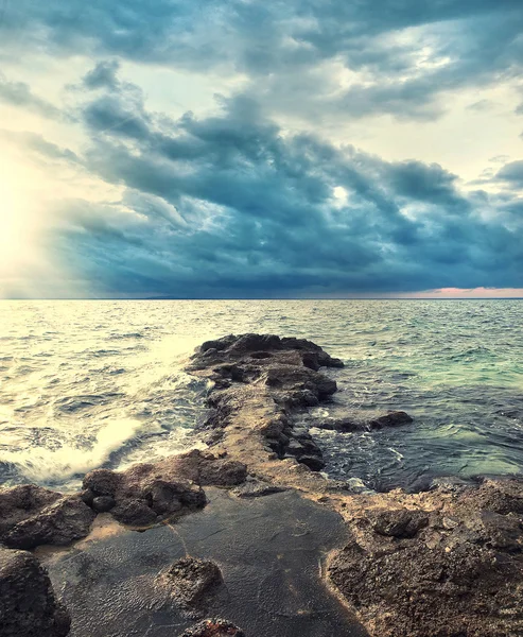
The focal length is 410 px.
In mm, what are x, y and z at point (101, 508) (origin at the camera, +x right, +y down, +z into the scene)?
(-2819, 3332, 7207)

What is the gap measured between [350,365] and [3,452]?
20.9 meters

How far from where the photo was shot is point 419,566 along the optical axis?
5.09m

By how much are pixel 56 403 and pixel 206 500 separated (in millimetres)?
12528

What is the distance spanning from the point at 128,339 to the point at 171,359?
47.7ft

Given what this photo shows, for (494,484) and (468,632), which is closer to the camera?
(468,632)

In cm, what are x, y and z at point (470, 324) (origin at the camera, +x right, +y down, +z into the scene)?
(3255, 91, 6378)

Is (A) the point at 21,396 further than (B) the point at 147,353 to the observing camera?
No

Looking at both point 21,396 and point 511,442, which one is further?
point 21,396

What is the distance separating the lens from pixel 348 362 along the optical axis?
28.9 m

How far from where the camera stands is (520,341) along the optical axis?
40219 mm

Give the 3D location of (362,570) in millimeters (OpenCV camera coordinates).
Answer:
(1291, 3227, 5246)

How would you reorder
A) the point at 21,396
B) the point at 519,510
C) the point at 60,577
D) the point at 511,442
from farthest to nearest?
the point at 21,396
the point at 511,442
the point at 519,510
the point at 60,577

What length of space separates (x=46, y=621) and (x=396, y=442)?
35.9ft

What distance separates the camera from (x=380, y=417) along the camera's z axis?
14773mm

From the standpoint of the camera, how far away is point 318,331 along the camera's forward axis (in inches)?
2007

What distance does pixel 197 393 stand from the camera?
65.9 feet

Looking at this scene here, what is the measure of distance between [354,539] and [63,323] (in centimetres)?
6970

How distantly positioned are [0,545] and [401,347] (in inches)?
1326

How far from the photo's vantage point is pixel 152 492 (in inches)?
289

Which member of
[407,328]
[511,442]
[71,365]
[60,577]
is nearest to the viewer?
[60,577]

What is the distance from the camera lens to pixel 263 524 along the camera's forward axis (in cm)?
664

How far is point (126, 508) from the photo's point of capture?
23.2ft
